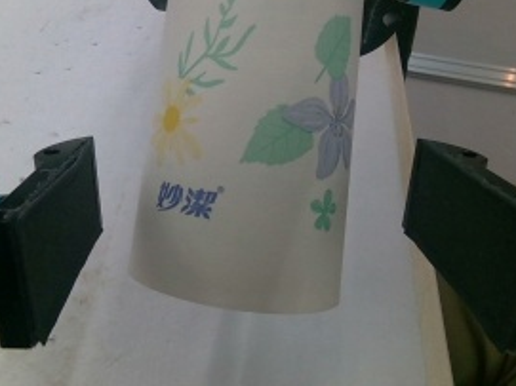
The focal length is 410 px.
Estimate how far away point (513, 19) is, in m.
1.23
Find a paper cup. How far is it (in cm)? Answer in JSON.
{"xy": [238, 236], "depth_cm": 8.2}
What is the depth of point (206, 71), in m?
0.09
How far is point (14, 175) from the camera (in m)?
0.22
